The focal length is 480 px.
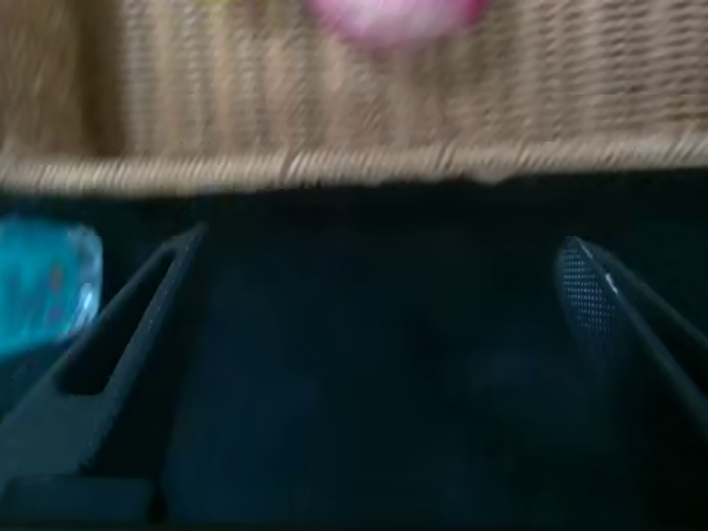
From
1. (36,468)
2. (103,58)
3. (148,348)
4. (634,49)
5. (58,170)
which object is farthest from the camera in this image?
(103,58)

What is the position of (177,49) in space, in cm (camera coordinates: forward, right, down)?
(23.7, -8.8, -10.8)

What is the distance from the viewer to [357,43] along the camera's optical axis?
22.5cm

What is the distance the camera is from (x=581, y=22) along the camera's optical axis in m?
0.210

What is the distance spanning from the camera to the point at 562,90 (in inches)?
8.44

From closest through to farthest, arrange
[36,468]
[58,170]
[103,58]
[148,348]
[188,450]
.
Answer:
[36,468]
[148,348]
[58,170]
[103,58]
[188,450]

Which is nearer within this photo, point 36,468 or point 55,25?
point 36,468

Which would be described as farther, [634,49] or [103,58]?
[103,58]

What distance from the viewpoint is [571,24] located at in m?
0.211

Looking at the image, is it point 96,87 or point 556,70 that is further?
point 96,87

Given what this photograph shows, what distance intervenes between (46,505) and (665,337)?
107 mm

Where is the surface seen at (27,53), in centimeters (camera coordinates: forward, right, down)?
(20.9, -14.5, -9.4)

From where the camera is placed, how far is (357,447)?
25.0 cm

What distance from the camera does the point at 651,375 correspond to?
3.37 inches

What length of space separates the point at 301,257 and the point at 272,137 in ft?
0.199

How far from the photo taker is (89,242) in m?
0.250

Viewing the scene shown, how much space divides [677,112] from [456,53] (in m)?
0.099

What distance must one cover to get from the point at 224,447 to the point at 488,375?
14.7 cm

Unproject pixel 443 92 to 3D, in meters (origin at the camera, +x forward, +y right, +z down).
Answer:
(0.222, 0.041, -0.080)

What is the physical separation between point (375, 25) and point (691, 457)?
0.165 m

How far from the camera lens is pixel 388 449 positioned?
0.812ft

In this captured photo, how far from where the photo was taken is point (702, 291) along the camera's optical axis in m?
0.219

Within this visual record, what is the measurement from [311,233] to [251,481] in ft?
0.460
